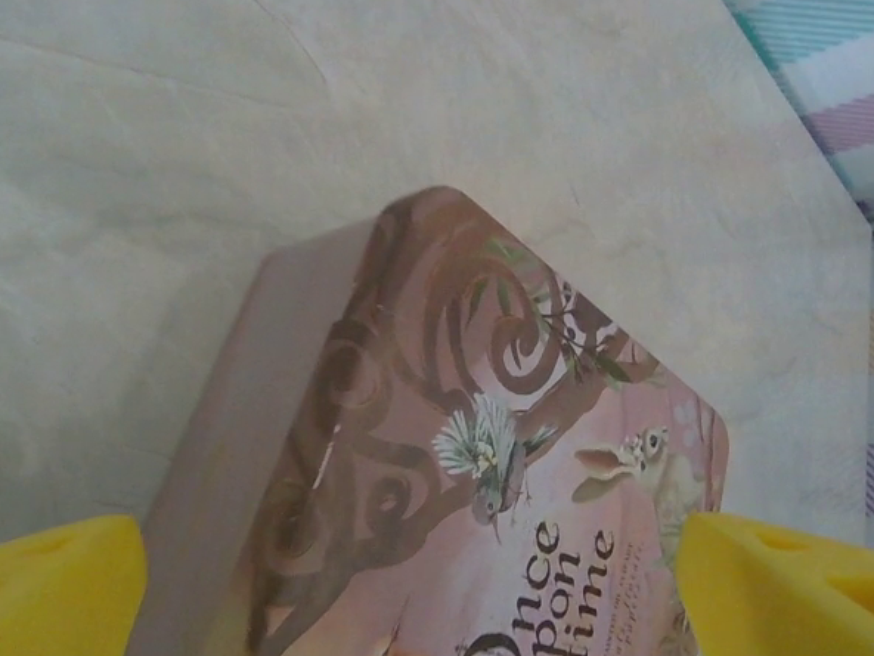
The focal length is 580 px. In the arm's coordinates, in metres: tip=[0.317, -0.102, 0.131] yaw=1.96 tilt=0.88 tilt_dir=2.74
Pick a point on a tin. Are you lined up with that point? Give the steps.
Tin: pixel (443, 473)
Going straight down, the gripper lands at: (314, 517)
Error right in the picture ~ 0.033 m
Error up in the picture ~ 0.006 m
Picture right, in the arm's axes = (cos(yaw), sin(yaw)) = (cos(1.96), sin(1.96)) = (-0.379, 0.925)
Picture up, in the arm's axes = (-sin(yaw), cos(yaw)) = (-0.925, -0.379)
Move = error right * picture right + error up * picture up = 0.033 * (-0.379, 0.925) + 0.006 * (-0.925, -0.379) = (-0.018, 0.028) m
New position = tip + move = (0.317, -0.102) + (-0.018, 0.028) = (0.299, -0.074) m
Length of the move = sqrt((-0.018)**2 + 0.028**2) = 0.033 m
Lined up (within 0.02 m)? 0.033 >= 0.02, so no
